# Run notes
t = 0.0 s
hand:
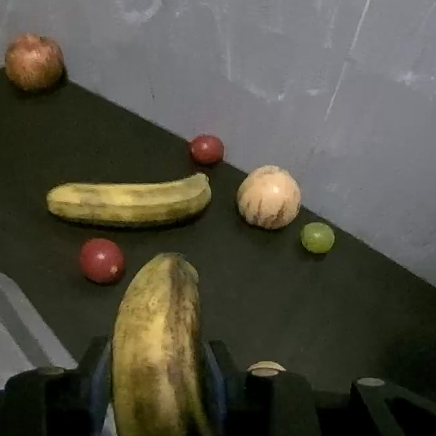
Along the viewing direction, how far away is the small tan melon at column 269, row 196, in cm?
37.4

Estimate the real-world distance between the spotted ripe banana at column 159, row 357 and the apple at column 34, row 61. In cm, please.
40.4

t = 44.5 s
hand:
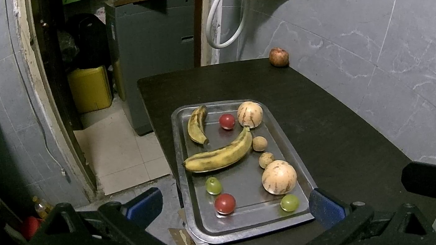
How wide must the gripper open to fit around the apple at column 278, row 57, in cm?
6.4

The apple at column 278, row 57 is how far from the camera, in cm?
68.1

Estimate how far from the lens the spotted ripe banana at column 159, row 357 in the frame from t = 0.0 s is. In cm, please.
14.5

